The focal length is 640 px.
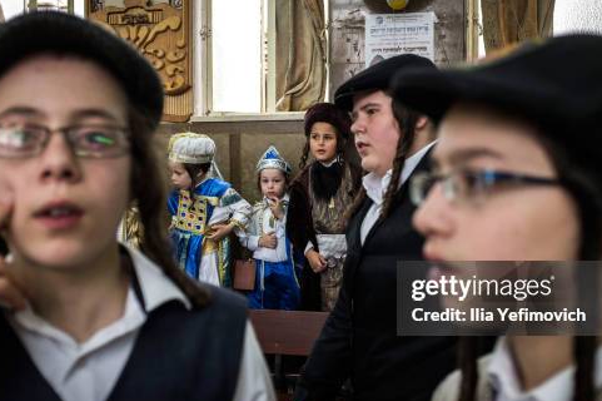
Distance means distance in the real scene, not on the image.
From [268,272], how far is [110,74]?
13.7ft

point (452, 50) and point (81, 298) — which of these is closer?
point (81, 298)

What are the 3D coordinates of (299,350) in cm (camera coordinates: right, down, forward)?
(-1, 75, 323)

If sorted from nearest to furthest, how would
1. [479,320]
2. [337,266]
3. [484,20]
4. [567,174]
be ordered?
[567,174] < [479,320] < [337,266] < [484,20]

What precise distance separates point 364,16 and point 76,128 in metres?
5.65

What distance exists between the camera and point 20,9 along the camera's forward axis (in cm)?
820

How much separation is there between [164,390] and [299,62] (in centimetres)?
582

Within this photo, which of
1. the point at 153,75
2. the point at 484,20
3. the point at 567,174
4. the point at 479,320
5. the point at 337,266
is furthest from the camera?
the point at 484,20

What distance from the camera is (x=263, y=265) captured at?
5.27 metres

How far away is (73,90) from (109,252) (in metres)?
0.29

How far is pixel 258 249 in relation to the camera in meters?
5.33

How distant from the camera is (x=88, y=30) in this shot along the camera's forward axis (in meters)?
1.13

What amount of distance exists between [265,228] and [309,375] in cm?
318

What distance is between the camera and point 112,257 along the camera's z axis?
1.19m

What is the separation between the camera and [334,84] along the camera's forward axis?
6.53 metres

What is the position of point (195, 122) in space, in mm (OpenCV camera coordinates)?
(-1110, -827, 6867)

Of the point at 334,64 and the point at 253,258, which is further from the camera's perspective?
the point at 334,64

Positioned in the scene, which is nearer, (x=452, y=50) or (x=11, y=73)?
(x=11, y=73)

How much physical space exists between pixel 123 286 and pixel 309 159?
509 cm

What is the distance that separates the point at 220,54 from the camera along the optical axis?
23.5ft

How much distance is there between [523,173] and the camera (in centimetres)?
81

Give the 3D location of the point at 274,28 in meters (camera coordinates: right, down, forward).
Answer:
(-0.27, -1.81, 6.81)

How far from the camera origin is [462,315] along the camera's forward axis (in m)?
1.08
